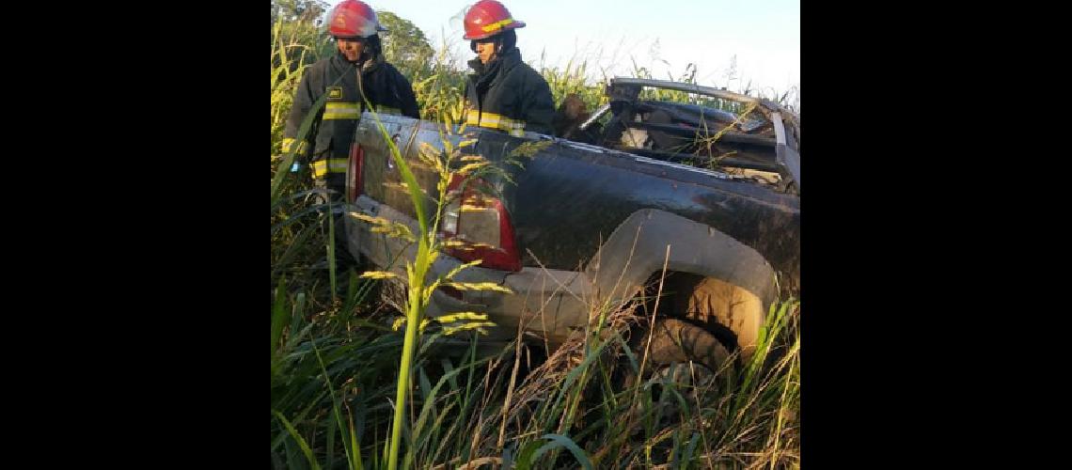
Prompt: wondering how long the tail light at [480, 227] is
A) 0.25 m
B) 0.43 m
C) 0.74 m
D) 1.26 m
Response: B) 0.43 m

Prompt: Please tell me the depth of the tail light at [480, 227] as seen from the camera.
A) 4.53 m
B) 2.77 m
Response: A) 4.53 m

